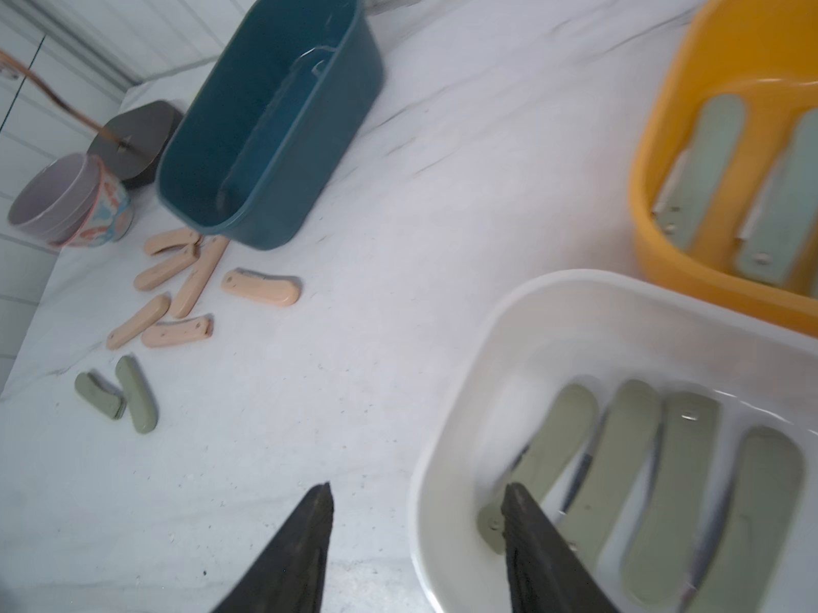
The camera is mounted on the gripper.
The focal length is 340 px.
forward distance from the gripper tips along the gripper's axis to the yellow box seen at (795, 54): 6.5 inches
shift to point the fingers at the yellow box seen at (795, 54): Right 8.1 inches, then up 4.7 inches
